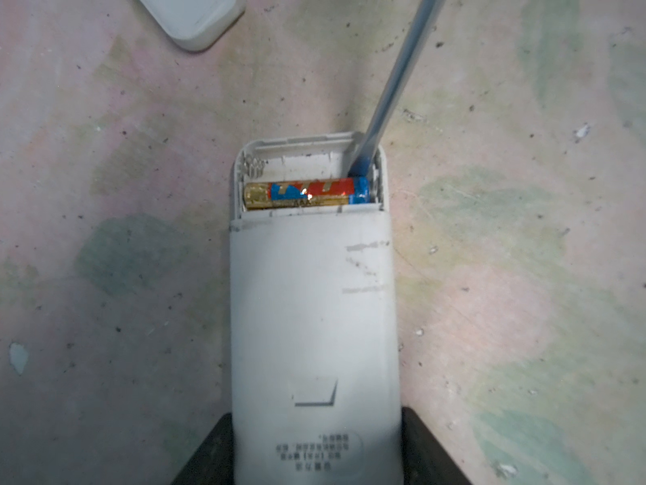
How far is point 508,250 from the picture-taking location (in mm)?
93

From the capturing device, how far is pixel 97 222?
10.8 cm

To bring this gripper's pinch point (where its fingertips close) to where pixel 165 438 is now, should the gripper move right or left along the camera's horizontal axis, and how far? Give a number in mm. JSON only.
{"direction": "left", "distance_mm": 57}

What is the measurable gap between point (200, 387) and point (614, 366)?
141 mm

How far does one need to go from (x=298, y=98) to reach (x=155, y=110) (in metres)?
0.057

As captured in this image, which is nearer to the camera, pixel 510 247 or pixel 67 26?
pixel 510 247

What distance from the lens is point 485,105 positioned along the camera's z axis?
99mm

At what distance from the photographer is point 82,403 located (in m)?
0.101

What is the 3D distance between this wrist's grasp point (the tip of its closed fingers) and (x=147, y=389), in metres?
0.065

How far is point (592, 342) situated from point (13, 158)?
0.228 meters

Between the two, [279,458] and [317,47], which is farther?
[317,47]

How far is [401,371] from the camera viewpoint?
9.2 centimetres

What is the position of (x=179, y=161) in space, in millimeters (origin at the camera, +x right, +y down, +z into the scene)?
(-56, -29, 107)

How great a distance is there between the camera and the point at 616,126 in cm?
9.4

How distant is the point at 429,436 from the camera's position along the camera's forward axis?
7.5 cm

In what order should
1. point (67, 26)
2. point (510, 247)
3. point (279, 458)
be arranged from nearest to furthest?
point (279, 458), point (510, 247), point (67, 26)

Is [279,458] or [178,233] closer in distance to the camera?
[279,458]

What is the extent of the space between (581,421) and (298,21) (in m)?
0.162

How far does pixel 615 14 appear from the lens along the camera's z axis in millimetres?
98

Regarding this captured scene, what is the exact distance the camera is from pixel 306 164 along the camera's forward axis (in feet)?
0.327

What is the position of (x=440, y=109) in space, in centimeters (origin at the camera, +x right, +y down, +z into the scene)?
(4.1, -4.3, 10.0)

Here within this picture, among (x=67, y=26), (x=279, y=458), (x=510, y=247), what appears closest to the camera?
(x=279, y=458)

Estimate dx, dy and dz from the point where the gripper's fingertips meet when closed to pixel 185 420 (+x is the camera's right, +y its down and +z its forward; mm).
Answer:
(-49, 4, 7)

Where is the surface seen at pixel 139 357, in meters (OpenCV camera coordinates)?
(-0.072, 0.042, 0.101)

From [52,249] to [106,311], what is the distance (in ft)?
0.113

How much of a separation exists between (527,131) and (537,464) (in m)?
0.103

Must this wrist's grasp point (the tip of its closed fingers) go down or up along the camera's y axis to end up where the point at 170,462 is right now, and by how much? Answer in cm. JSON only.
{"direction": "down", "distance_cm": 1.9}
